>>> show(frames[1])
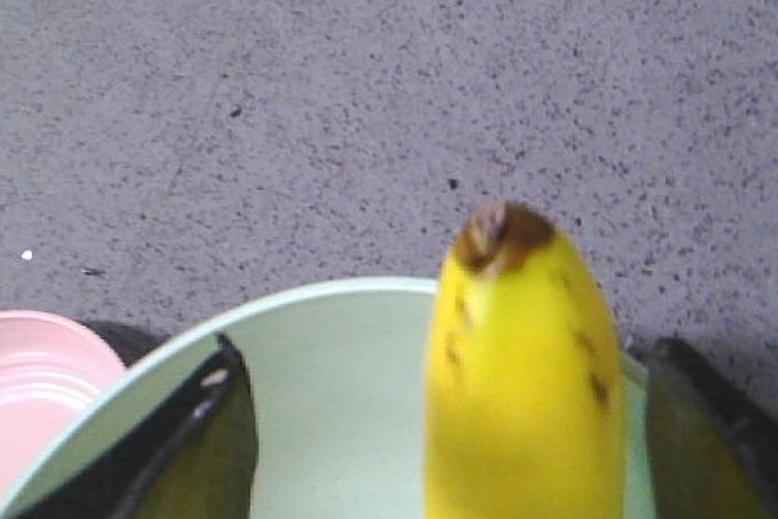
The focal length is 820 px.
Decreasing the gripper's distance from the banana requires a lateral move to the right.
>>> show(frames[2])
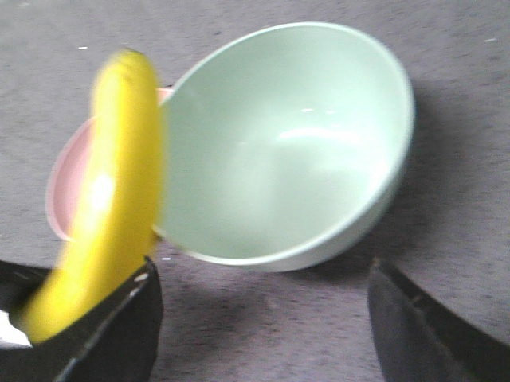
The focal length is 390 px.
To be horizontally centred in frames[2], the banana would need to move right.
